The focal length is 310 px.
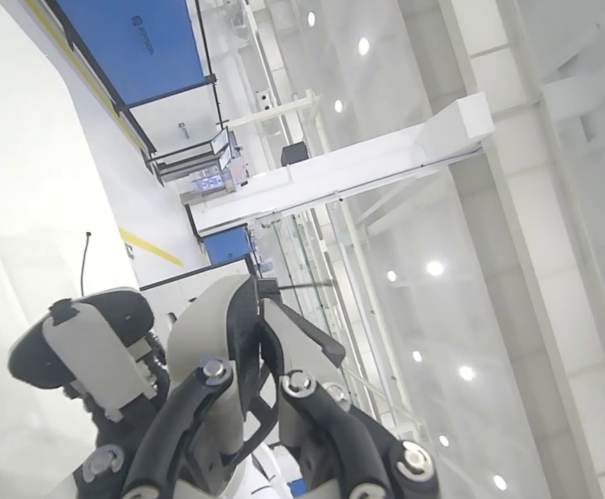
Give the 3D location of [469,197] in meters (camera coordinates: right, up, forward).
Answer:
(1.620, 0.472, 3.533)

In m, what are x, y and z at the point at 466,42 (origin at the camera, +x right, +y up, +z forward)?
(1.397, 1.795, 3.324)

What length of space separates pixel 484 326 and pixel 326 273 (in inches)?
77.84

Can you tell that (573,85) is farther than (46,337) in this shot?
Yes

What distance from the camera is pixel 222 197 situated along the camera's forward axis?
10.446 ft

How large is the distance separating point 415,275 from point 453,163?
1.302 metres

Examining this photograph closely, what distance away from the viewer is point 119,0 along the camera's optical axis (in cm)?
172.5

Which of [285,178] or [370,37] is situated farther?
[370,37]

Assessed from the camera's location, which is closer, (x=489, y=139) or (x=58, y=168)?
(x=58, y=168)

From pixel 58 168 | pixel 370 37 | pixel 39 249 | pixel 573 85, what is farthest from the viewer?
pixel 370 37

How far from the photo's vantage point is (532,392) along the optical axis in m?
3.241

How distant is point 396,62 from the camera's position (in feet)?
12.568

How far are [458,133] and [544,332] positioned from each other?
1.906 meters

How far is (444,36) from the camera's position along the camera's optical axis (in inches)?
142.79

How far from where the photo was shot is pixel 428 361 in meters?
4.073

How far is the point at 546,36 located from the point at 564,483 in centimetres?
397.4

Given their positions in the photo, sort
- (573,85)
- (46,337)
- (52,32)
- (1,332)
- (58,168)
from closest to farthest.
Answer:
(46,337) < (1,332) < (58,168) < (52,32) < (573,85)

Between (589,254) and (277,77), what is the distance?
161.60 inches

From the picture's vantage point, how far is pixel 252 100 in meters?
4.539

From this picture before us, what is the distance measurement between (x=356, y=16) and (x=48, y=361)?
487.8 cm

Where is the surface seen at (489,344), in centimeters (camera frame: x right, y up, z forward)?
(188.8, -103.3, 346.3)

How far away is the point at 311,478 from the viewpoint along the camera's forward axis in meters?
0.076

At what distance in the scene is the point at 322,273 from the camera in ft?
15.275
